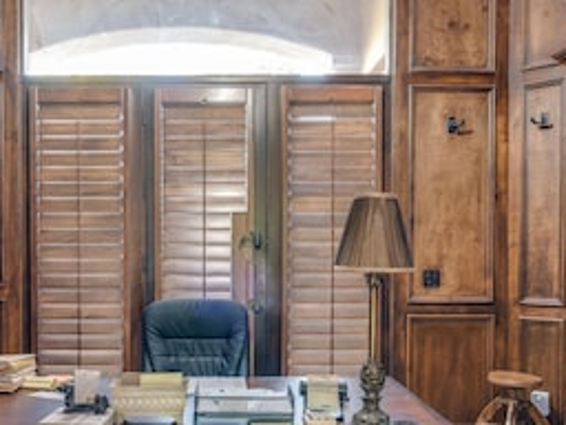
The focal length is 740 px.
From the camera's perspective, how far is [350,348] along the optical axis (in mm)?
4883

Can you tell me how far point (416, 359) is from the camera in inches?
196

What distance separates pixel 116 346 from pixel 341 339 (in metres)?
1.51

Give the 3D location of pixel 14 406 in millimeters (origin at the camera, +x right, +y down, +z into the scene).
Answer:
(-971, 698, 2549)

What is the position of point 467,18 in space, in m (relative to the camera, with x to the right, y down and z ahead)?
(1.21, -1.27, 5.08)

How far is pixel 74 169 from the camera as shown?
16.0ft

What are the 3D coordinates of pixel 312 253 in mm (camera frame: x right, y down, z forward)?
(189, 279, 4910)

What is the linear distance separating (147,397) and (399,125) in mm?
3102

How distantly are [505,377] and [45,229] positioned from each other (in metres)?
3.06

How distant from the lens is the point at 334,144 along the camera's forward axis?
4.99 m

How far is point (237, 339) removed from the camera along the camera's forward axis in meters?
3.43

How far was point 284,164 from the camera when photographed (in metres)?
4.91

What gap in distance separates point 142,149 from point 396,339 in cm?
213

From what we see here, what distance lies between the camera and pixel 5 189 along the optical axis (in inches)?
190

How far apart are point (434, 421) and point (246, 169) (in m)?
2.75

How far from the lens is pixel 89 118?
487 centimetres

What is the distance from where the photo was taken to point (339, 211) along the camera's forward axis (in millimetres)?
4946

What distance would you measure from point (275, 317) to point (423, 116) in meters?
1.67
